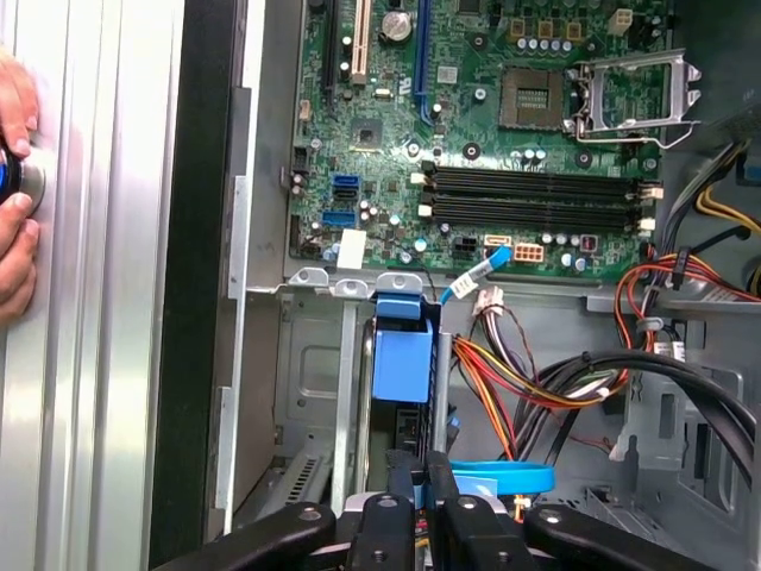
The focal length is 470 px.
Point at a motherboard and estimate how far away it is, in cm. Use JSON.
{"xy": [447, 142], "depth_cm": 31.7}
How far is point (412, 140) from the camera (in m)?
0.317
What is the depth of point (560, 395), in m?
0.257
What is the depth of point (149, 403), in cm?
34.4
